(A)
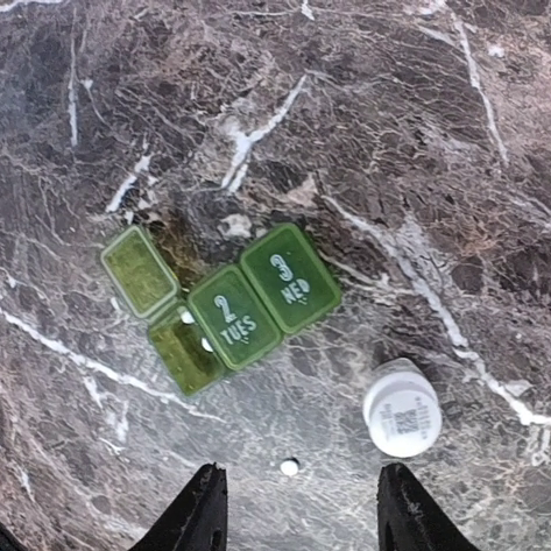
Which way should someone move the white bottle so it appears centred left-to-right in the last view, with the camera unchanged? left
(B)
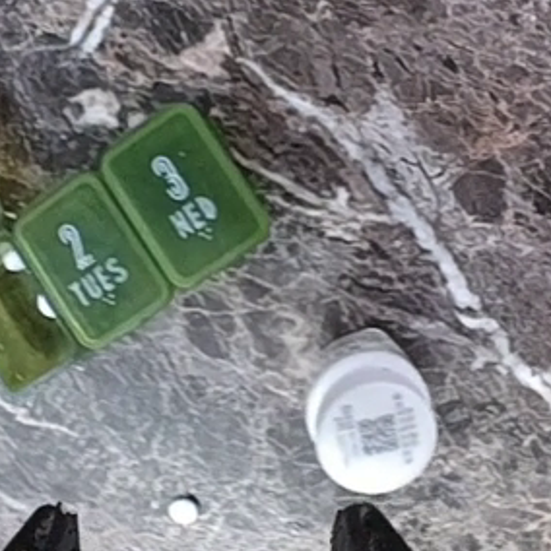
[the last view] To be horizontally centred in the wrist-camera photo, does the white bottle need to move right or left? left
